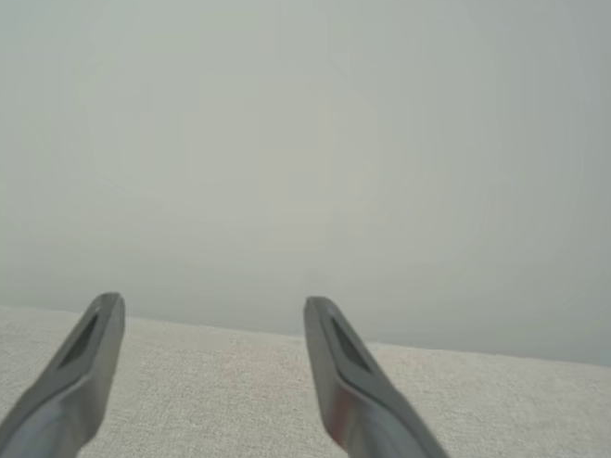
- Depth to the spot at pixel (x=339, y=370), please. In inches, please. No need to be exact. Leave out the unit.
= 3
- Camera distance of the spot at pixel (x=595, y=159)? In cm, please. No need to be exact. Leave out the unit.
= 56
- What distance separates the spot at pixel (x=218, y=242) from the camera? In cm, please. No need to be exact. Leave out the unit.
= 65
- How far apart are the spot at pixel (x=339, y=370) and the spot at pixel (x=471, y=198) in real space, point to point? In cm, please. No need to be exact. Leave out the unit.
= 54
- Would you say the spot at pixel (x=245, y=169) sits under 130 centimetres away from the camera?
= yes
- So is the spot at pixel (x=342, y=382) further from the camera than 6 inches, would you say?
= no
